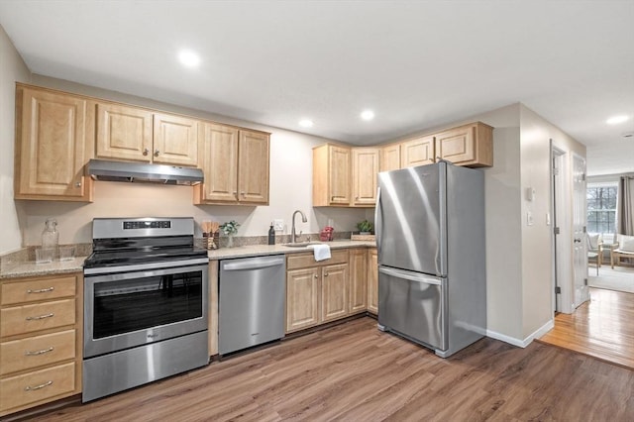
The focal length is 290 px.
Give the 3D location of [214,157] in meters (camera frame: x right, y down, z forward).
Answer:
(-1.06, -0.56, 2.96)

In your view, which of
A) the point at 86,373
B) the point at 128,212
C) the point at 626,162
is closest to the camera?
the point at 86,373

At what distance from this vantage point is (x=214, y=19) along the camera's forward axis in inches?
69.1

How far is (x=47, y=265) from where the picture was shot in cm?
203

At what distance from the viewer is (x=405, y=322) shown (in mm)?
3018

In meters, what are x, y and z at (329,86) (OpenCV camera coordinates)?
(0.11, -1.14, 2.64)

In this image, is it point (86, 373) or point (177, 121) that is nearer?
point (86, 373)

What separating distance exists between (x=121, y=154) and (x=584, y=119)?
4.92 m

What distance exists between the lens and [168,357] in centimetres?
231

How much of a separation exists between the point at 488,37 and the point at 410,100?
106cm

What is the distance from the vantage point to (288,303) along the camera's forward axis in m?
3.03

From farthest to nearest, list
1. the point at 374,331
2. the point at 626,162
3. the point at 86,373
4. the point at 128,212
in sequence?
the point at 626,162
the point at 374,331
the point at 128,212
the point at 86,373

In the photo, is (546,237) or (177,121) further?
(546,237)

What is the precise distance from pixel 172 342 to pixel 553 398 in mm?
2916

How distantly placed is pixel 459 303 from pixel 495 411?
101cm

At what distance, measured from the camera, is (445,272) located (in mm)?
2717

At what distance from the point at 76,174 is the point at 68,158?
0.13 metres

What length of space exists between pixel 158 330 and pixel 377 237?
7.64 feet

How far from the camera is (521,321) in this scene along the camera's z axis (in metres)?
2.87

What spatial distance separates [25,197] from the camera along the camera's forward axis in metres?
2.14

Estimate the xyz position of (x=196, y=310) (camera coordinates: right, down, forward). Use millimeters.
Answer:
(-1033, 855, 2467)

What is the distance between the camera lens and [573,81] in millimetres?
2473
